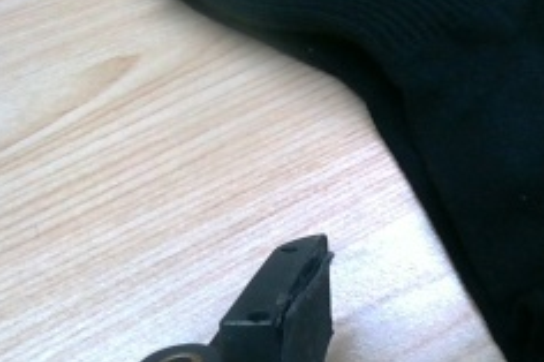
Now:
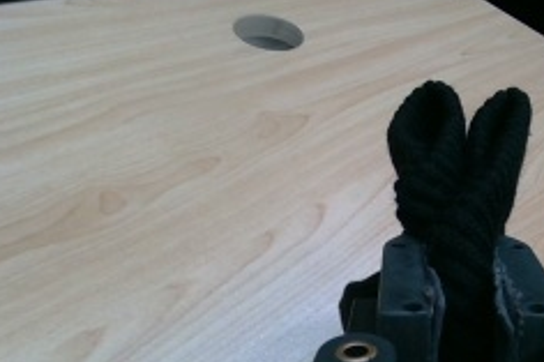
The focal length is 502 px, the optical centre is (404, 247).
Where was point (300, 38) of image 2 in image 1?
out of view
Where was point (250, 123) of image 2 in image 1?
out of view
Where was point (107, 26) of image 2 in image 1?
out of view
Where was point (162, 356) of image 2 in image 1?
[196, 91]
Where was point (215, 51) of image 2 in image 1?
out of view
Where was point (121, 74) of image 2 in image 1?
out of view
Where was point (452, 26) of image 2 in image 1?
out of view
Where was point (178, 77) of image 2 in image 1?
out of view
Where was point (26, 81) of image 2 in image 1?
out of view
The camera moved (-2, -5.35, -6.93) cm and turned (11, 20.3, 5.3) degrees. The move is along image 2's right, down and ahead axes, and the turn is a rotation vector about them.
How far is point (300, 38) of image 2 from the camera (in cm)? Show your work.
Match in image 1: out of view, so can't triangulate
Estimated depth ≈ 37.0 cm
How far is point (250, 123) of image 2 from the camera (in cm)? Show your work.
Match in image 1: out of view, so can't triangulate
Estimated depth ≈ 29.3 cm
